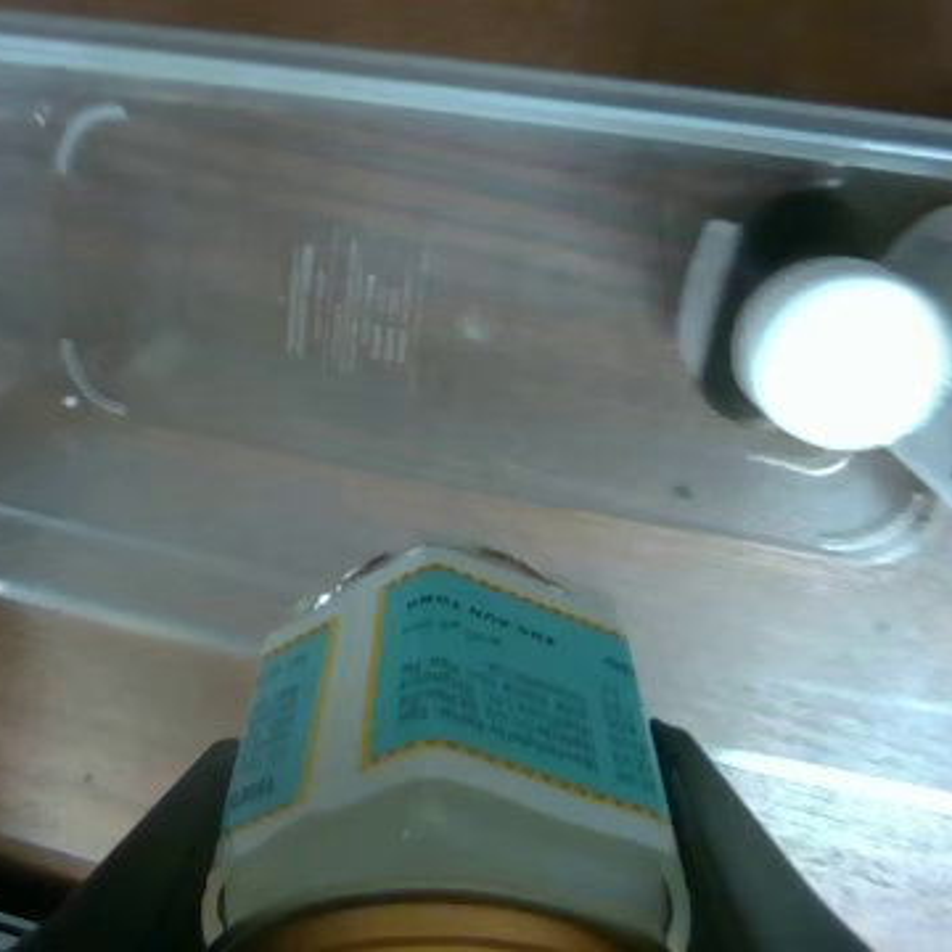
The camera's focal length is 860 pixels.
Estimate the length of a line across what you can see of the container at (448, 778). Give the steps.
True span ≈ 3.9 cm
Edges: (241, 743), (650, 748)
Apparent span = √((650 - 241)² + (748 - 743)²) = 409 px
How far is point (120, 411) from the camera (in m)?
0.31
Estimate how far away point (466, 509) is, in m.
0.29
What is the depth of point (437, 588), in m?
0.09
